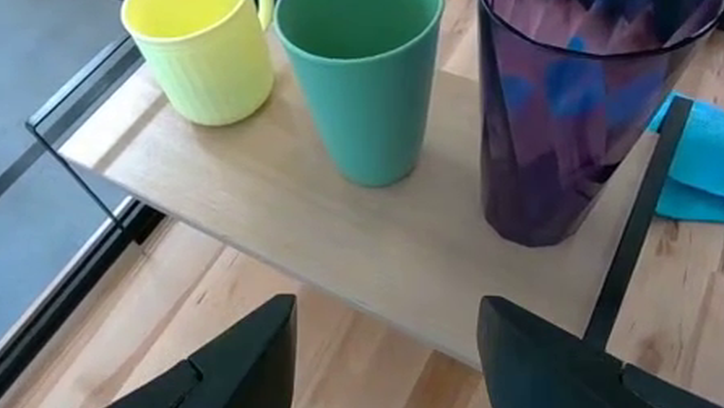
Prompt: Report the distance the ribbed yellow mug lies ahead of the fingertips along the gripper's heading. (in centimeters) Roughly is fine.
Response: Something like 25 cm.

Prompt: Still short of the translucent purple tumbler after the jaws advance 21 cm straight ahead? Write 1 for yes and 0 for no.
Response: 0

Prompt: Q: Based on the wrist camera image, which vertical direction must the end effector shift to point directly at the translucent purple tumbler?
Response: Shift up.

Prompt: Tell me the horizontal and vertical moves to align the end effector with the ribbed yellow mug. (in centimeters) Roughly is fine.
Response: Slide 10 cm to the left and 6 cm up.

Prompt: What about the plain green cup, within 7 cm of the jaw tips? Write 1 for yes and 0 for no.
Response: 0

